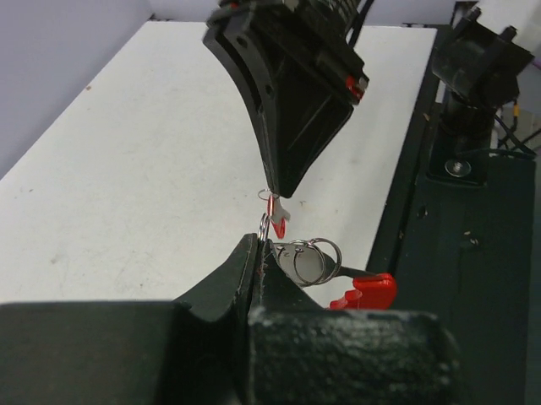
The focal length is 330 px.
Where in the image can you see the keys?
(278, 221)

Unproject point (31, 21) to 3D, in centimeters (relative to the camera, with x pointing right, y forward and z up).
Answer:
(-46.4, 64.4, 36.2)

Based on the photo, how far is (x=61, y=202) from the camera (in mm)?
575

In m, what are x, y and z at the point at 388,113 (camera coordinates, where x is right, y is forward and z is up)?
(0.188, 0.519, 0.146)

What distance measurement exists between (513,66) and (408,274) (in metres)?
0.251

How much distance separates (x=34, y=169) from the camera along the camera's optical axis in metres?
0.641

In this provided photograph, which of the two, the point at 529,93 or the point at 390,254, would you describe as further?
the point at 529,93

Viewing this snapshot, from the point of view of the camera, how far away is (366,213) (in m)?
0.437

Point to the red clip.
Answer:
(365, 292)

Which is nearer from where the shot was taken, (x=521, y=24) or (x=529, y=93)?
(x=521, y=24)

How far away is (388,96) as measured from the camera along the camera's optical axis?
537 mm

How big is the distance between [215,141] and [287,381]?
1.845 ft

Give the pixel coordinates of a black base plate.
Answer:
(473, 278)

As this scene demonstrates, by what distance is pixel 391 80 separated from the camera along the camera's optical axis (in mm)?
554

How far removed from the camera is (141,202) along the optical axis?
0.533 m

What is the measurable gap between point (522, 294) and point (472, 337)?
73 millimetres

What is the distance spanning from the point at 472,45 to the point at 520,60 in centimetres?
4.9

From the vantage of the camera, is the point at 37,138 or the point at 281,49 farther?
the point at 37,138

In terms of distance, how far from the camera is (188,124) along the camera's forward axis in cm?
60.8

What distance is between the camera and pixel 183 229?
487 mm
